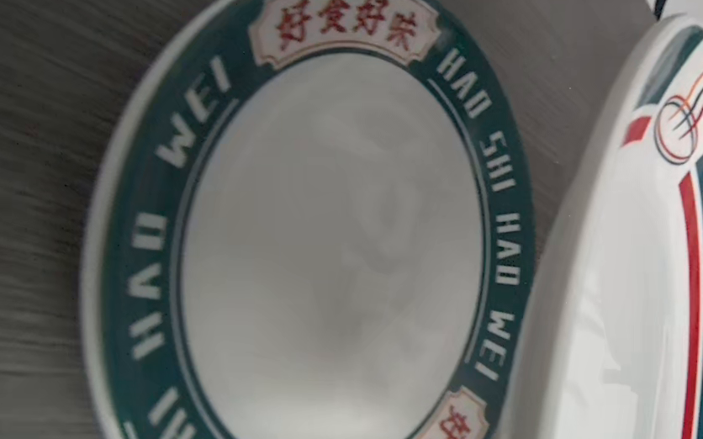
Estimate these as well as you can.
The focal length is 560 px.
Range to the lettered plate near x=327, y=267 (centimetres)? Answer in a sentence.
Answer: From where the picture was taken, the lettered plate near x=327, y=267 is about 21.8 cm away.
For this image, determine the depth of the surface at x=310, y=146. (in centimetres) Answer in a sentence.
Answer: The estimated depth of the surface at x=310, y=146 from the camera is 21.0 cm.
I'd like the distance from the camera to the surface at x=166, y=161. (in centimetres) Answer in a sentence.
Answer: The camera is separated from the surface at x=166, y=161 by 16.4 cm.
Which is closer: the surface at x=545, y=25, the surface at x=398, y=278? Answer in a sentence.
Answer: Of the surface at x=545, y=25 and the surface at x=398, y=278, the shallower in depth is the surface at x=398, y=278.
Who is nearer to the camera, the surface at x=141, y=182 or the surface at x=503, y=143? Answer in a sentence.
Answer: Between the surface at x=141, y=182 and the surface at x=503, y=143, the one that comes first in depth is the surface at x=141, y=182.
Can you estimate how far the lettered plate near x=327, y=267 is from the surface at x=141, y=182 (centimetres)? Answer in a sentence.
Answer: A straight line from the surface at x=141, y=182 to the lettered plate near x=327, y=267 would be 7.9 cm long.
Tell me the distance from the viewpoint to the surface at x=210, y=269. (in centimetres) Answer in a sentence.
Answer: Relative to the camera, the surface at x=210, y=269 sits at a depth of 18.6 cm.
